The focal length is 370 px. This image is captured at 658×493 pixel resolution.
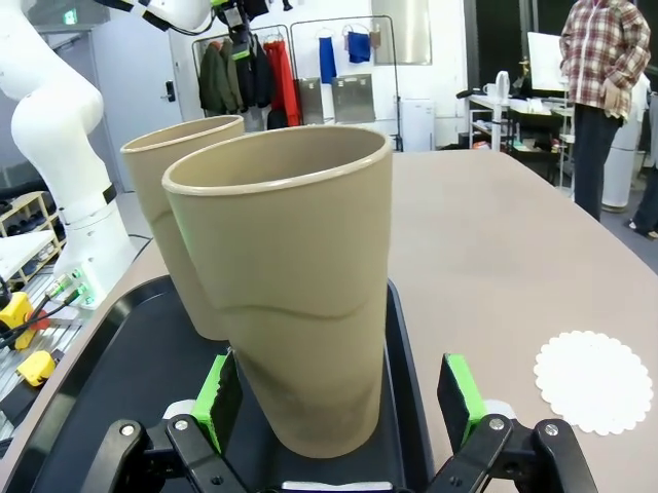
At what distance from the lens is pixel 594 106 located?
1253mm

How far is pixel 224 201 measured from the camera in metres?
0.099

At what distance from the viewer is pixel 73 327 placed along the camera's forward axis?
0.543 meters

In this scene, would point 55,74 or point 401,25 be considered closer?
point 55,74

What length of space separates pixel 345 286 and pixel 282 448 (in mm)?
127

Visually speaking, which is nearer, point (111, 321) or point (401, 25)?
point (111, 321)

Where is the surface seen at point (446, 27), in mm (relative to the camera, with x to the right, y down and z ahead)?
(1194, -2406, 3210)

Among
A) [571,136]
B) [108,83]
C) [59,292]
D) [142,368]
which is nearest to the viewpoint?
[142,368]

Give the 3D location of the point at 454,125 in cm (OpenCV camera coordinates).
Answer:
(134.0, -144.7, 372.1)

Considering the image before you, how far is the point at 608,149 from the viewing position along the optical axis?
135.3 cm

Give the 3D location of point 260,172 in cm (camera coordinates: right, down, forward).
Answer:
(-3.4, -4.1, 17.0)

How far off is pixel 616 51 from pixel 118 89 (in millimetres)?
4105

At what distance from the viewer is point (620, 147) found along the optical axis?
204.2 centimetres

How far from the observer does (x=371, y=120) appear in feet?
12.149

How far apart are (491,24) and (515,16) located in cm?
33.7

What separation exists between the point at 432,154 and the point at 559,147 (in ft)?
7.175

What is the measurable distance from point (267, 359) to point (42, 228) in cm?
307.7

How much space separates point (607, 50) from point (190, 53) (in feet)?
11.701

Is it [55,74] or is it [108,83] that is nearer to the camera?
[55,74]

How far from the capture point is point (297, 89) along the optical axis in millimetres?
3477

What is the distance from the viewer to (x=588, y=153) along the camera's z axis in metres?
1.384

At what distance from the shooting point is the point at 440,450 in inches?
7.25

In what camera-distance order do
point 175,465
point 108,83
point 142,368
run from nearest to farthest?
point 175,465, point 142,368, point 108,83
